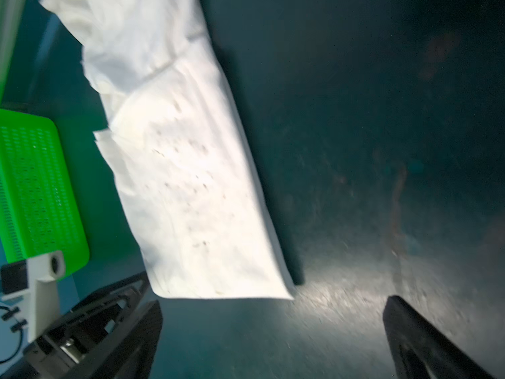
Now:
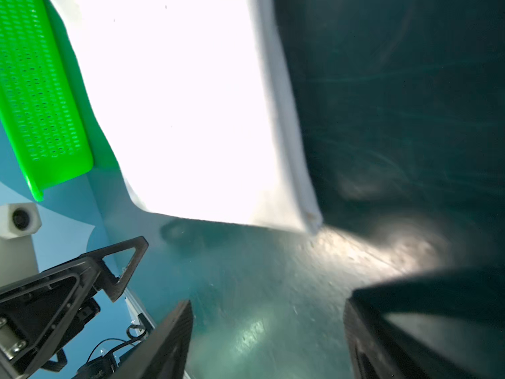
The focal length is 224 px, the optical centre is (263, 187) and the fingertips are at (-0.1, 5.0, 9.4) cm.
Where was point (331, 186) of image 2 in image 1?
[300, 275]
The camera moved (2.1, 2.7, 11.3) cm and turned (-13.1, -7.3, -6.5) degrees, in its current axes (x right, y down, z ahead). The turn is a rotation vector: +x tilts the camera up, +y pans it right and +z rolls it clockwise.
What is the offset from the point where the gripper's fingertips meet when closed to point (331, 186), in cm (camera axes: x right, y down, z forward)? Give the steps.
In image 1: (300, 275)
Lens distortion: small, but non-square pixels can throw off triangulation
Estimated depth ≈ 8.4 cm
Right of the camera = (x - centre x) × depth / focal length = (331 - 263) × 8.4 / 224 = 2.6 cm
Down from the camera = (y - centre y) × depth / focal length = (186 - 187) × 8.4 / 224 = 0.0 cm
From the fingertips = (right, down, depth) - fingertips = (2.6, 0.0, 8.4) - (-0.1, 5.0, 9.4) = (2.7, -5.0, -1.0) cm
Between the fingers? no
